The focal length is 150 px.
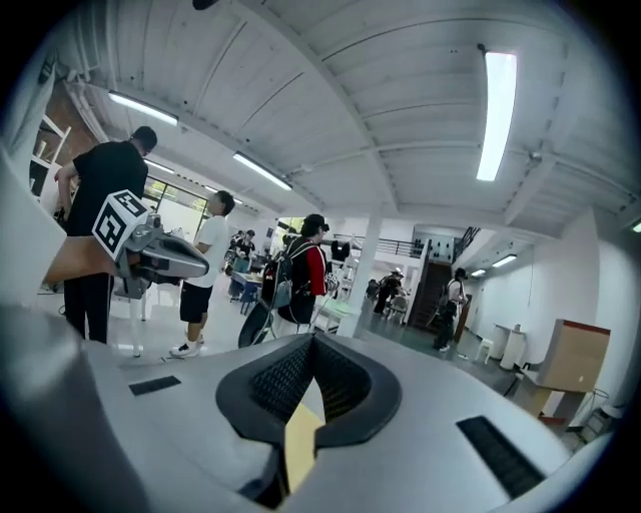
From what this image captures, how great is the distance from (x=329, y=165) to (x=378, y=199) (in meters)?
1.212

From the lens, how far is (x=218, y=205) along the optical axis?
1237 mm

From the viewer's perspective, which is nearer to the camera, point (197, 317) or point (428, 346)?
point (197, 317)

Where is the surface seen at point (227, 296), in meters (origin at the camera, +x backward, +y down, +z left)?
(-3.135, 0.864, 2.067)

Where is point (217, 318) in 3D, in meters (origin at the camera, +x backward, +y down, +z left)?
(-2.101, 0.964, 1.617)

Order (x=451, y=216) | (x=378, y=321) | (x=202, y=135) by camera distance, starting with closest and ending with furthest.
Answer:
(x=202, y=135)
(x=451, y=216)
(x=378, y=321)

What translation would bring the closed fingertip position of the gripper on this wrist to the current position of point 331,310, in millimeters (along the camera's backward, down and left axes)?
(-1759, 604, -171)

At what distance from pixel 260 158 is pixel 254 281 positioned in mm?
2228

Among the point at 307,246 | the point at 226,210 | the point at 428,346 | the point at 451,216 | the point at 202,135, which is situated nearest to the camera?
the point at 307,246

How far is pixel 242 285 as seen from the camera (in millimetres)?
2655

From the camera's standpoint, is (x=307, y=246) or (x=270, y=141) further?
(x=270, y=141)

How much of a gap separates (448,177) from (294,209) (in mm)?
3787

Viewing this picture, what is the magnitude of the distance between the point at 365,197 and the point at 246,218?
387.2 cm

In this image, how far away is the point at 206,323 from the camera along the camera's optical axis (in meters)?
1.836

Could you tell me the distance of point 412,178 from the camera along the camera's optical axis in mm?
1901

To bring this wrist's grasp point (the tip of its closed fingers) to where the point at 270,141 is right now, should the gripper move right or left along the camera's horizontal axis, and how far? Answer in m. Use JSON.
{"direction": "left", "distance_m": 0.707}

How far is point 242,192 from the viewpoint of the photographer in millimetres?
3817

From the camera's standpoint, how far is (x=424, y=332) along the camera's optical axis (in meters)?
3.133

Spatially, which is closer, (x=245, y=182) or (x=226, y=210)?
(x=226, y=210)

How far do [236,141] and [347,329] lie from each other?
342.0cm

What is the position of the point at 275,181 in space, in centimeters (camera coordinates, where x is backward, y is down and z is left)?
(-249.0, -136.7, 75.1)

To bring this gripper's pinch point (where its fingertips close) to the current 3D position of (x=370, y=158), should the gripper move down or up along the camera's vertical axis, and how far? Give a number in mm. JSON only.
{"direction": "up", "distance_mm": 1277}

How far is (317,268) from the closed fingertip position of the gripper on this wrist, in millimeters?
979

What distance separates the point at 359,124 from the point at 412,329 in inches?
164.87

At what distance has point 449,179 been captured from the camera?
5.172 feet

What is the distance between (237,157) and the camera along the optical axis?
190.8 cm

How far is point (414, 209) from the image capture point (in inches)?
97.10
